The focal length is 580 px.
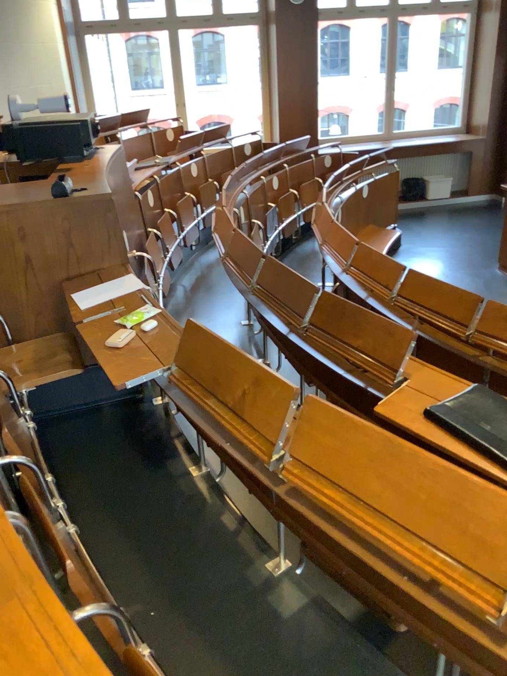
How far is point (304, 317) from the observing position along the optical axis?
263 centimetres

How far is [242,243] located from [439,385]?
1.61 metres

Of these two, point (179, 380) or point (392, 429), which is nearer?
point (179, 380)

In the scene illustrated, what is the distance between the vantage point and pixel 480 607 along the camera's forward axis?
3.53ft

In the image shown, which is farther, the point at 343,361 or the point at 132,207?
the point at 132,207

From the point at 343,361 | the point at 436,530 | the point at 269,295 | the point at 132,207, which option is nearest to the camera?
the point at 436,530

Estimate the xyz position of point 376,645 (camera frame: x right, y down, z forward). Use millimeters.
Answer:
(386, 966, 1837)

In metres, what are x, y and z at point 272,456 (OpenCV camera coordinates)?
(0.05, 0.31, 1.51)

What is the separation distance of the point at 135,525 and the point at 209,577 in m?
0.42

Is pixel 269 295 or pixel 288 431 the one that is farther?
pixel 269 295

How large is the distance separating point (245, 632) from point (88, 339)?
1.16 metres

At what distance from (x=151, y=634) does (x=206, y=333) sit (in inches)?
39.0

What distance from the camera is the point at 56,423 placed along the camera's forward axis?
302 cm

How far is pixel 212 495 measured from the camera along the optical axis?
8.18 ft

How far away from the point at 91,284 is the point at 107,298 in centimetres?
32

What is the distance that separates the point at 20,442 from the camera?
71.5 inches

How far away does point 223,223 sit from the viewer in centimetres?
371

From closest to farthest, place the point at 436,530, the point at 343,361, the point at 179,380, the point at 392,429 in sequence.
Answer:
the point at 436,530 < the point at 179,380 < the point at 392,429 < the point at 343,361

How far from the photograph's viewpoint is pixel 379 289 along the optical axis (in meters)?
3.53

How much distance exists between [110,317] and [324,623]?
136 cm

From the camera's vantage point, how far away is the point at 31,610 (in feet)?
2.62

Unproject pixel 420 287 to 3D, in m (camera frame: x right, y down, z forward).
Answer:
(0.91, -0.28, 3.16)

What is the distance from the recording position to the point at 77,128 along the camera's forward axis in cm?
363
